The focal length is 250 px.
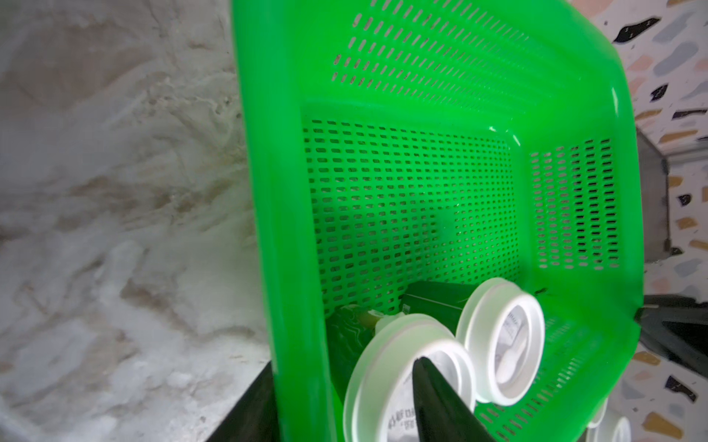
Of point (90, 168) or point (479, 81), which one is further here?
point (479, 81)

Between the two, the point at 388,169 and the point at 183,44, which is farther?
the point at 388,169

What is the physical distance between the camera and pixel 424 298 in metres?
0.188

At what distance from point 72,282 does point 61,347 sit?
0.027m

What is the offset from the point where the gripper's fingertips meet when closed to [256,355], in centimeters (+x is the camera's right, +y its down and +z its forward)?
(-5.7, 2.1, 5.7)

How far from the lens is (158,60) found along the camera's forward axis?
132mm

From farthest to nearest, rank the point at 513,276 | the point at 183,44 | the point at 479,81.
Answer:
the point at 513,276 > the point at 479,81 > the point at 183,44

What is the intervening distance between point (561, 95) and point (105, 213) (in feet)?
1.239

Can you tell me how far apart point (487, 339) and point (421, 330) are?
0.158 ft

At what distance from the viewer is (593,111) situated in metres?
0.254

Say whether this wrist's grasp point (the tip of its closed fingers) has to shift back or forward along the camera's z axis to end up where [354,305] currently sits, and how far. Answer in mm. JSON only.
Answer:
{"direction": "forward", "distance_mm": 83}

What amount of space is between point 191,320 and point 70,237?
6.4 centimetres

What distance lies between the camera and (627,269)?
250 millimetres

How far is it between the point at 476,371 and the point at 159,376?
0.169 m

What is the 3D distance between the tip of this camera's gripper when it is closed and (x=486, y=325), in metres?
0.086

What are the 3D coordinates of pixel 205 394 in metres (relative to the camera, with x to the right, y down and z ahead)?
(-0.080, 0.086, 0.138)

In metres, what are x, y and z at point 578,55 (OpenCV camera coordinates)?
(0.187, -0.134, 0.203)

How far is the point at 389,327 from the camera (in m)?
0.115

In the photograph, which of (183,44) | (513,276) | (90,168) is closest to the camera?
(90,168)

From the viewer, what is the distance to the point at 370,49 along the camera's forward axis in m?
0.142

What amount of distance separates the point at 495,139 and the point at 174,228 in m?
0.318

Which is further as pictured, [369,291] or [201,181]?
[369,291]

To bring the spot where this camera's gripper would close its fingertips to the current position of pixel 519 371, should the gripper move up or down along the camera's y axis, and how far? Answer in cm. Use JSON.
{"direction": "down", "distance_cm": 3.3}

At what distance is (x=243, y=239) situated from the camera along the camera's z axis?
150 millimetres

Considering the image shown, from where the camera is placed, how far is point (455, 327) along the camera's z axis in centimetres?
15.3

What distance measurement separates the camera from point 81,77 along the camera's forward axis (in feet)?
0.383

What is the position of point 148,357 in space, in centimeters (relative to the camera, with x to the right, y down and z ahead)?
(-10.2, 6.1, 12.6)
